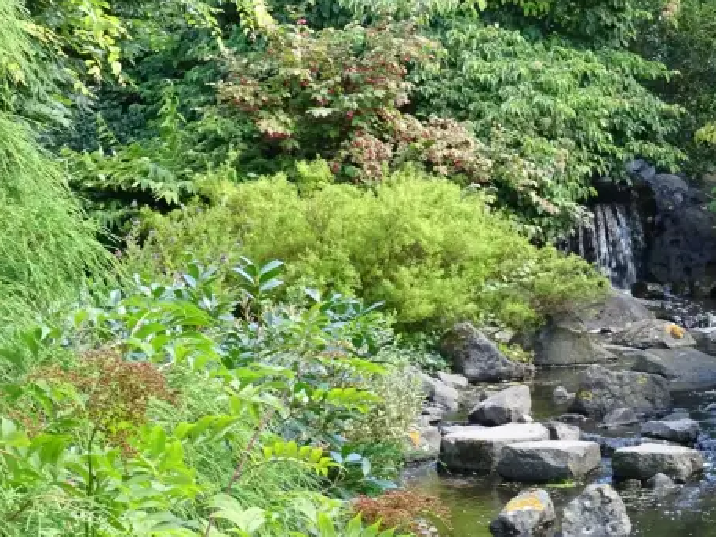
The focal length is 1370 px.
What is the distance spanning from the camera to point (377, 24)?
54.1 feet

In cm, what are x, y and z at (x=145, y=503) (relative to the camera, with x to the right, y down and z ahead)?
(-40, 44, 261)

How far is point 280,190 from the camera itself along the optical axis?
42.2ft

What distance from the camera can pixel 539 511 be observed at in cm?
808

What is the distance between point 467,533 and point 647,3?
44.4ft

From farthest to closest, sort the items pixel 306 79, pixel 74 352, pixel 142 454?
1. pixel 306 79
2. pixel 74 352
3. pixel 142 454

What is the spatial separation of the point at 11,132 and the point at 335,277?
26.5 ft

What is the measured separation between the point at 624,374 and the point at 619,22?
8.64 metres

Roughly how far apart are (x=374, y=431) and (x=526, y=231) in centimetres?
841

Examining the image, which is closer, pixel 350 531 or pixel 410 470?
pixel 350 531

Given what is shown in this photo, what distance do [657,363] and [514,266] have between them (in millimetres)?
1953

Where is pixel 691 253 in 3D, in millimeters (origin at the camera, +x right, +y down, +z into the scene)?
(4913, -230, 19869)

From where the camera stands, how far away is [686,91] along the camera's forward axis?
20688 mm

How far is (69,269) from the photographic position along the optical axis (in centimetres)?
429

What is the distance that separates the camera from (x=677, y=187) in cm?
2024

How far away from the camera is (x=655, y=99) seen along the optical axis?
1882 cm

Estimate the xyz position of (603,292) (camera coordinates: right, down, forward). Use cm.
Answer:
(266, 26, 1470)

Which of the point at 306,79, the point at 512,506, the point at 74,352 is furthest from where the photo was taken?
the point at 306,79

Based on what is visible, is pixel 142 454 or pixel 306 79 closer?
pixel 142 454

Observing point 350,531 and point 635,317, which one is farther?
point 635,317

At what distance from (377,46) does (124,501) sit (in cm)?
1346

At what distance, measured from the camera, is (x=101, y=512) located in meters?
2.57

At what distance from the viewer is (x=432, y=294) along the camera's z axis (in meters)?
12.7
